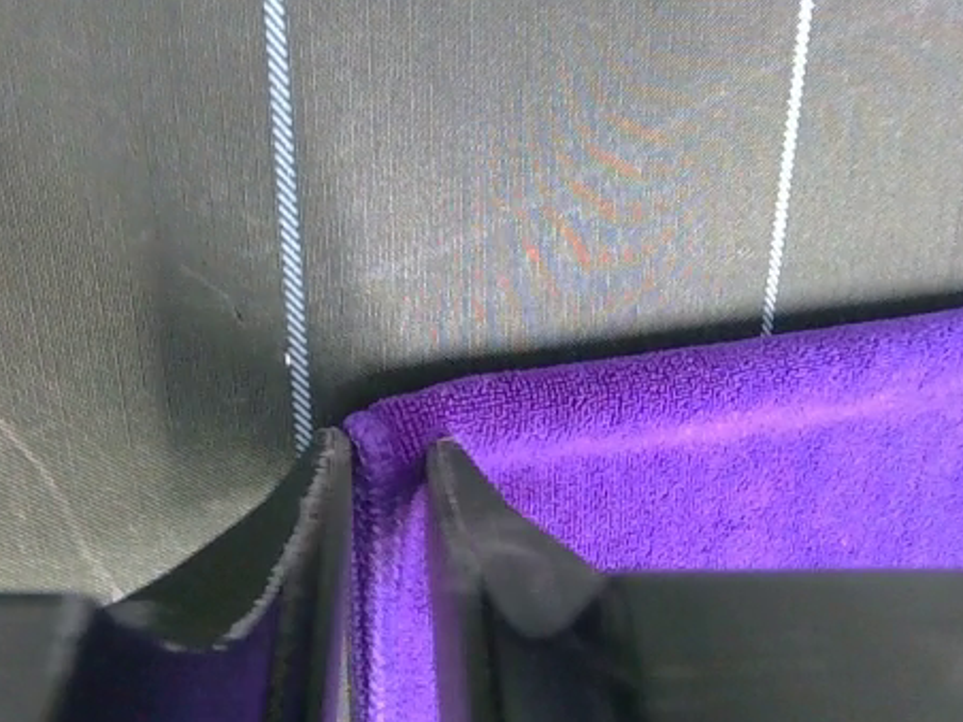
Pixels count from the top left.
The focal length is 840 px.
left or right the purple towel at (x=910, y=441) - Right
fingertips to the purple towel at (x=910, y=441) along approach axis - 0.029 m
